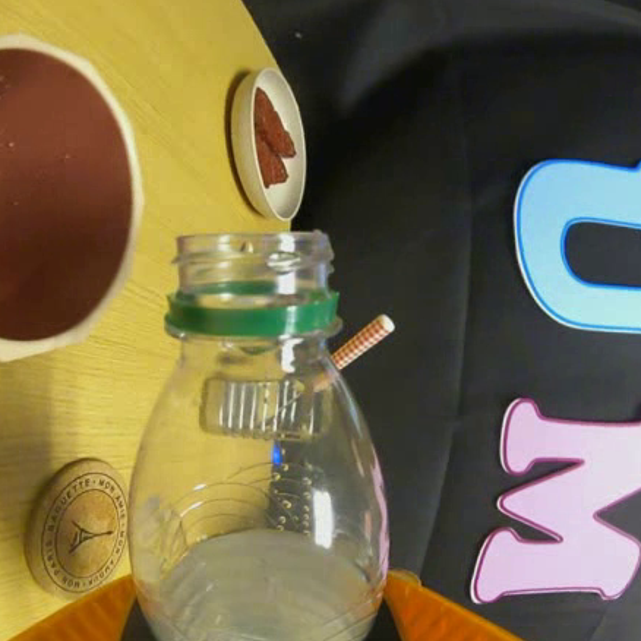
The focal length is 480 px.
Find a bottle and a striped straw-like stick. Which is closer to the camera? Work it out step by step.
Bottle: pixel (256, 486), depth ≈ 9.0 cm
Striped straw-like stick: pixel (366, 337), depth ≈ 31.8 cm
Compare the depths: 9.0 < 31.8
Closer: bottle
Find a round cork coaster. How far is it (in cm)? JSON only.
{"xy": [81, 527], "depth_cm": 23.9}
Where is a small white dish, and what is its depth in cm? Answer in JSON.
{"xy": [283, 208], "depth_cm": 55.1}
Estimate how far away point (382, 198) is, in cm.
63.5
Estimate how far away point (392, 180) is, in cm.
63.0
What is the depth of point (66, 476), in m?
0.234
